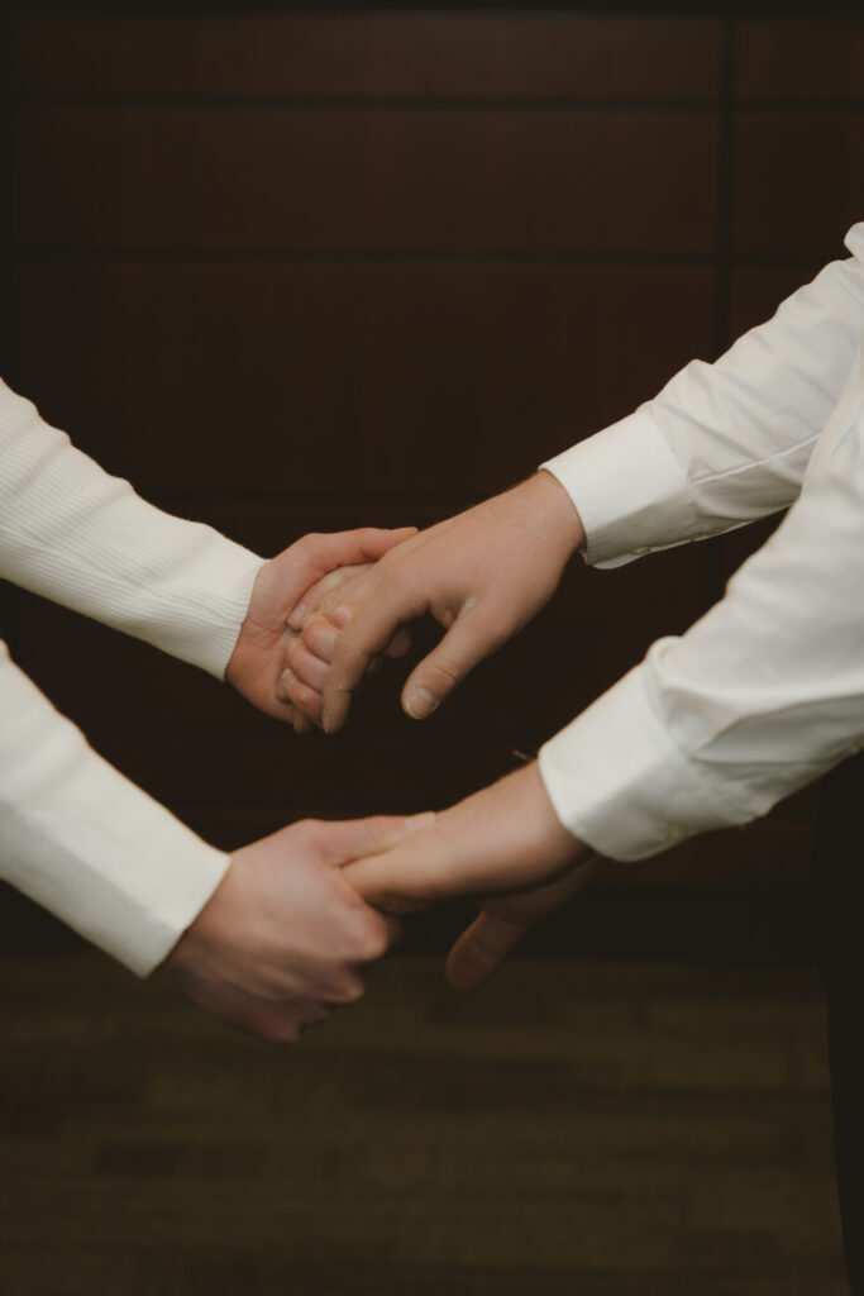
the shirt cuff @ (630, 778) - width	9.0 cm
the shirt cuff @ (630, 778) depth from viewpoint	92.1 cm
